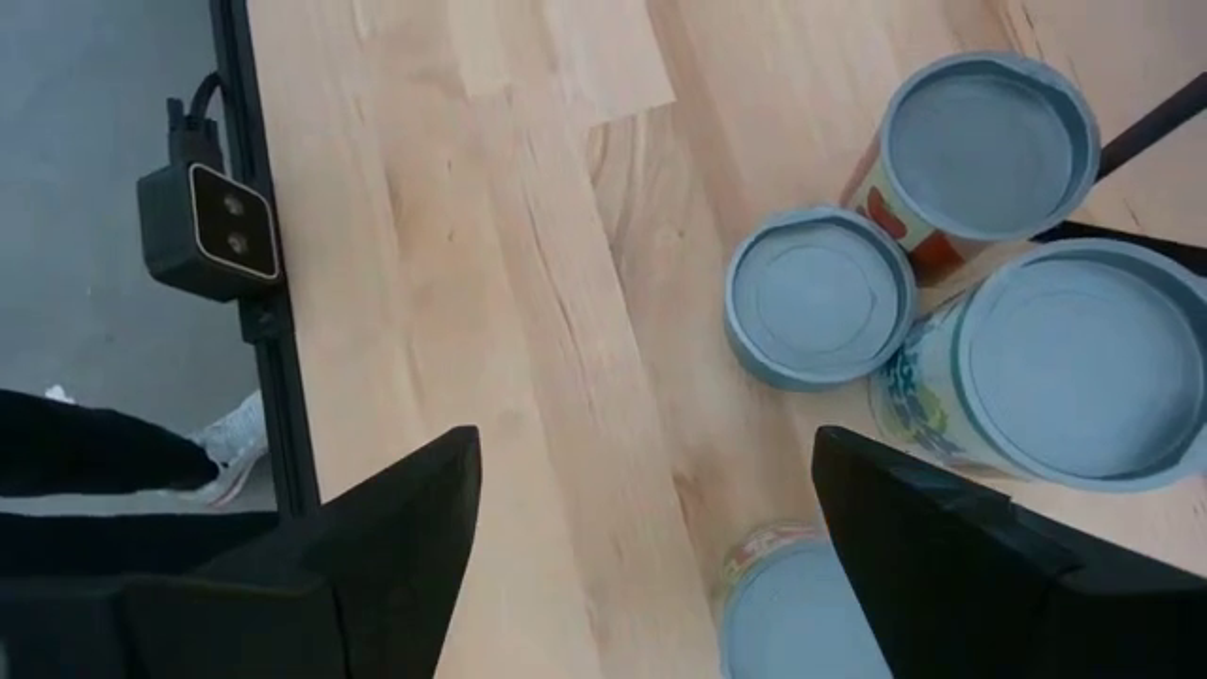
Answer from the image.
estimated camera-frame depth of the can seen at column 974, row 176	197 millimeters.
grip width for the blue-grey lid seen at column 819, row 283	64 millimeters.
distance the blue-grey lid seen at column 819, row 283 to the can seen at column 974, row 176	58 millimeters.
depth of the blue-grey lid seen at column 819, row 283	221 millimeters.
